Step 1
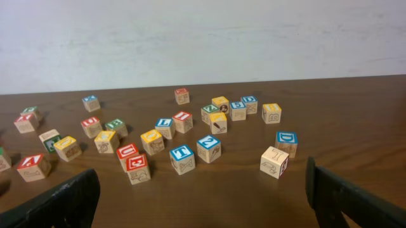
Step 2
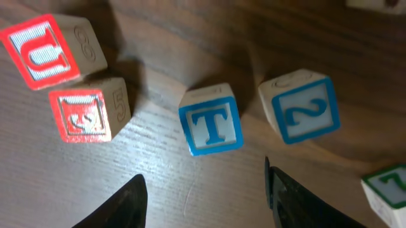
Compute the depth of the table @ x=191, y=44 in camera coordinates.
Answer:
Somewhere near 12.5 cm.
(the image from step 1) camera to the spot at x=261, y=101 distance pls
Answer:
About 50.9 cm.
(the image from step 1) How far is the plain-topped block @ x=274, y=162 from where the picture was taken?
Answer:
29.3 cm.
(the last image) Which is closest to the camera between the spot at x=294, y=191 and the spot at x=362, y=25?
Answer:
That would be the spot at x=294, y=191.
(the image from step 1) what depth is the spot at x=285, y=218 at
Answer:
Approximately 25.1 cm.
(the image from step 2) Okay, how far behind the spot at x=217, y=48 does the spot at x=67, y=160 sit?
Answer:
I'd say 3.2 cm.
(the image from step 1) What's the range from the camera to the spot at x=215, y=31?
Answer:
Approximately 54.8 cm.
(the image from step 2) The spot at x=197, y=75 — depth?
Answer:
Estimated at 13.1 cm.
